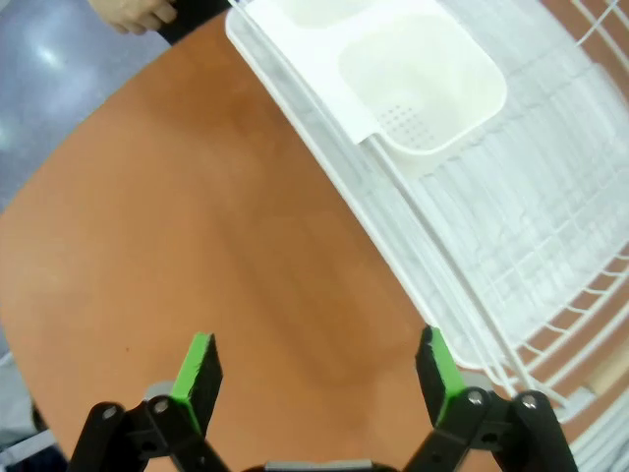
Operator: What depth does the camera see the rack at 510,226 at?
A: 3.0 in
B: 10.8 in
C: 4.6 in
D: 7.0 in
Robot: B
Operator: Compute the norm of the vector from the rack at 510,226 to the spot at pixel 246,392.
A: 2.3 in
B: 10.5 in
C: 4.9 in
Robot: B
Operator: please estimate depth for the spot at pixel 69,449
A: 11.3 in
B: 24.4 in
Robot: A
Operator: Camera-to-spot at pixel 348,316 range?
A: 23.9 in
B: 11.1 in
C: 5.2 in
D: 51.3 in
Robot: B
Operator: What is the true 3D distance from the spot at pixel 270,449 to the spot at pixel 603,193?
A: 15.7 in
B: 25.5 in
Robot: A
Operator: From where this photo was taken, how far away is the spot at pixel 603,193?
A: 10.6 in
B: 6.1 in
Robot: A
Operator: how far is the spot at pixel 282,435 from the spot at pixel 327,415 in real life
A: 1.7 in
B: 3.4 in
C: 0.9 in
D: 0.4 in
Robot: A
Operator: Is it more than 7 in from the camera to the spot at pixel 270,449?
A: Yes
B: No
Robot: A
